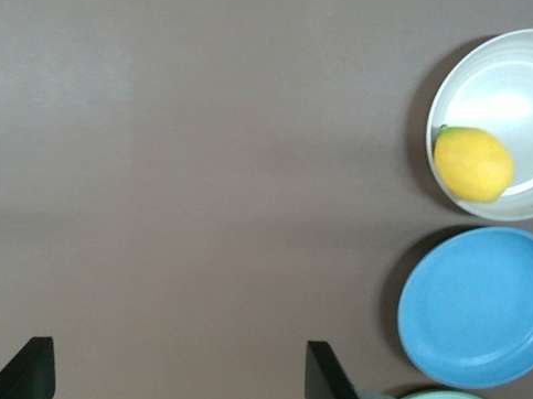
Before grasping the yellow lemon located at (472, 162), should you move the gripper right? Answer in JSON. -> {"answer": true}
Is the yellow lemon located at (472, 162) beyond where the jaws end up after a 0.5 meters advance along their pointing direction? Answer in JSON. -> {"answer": false}
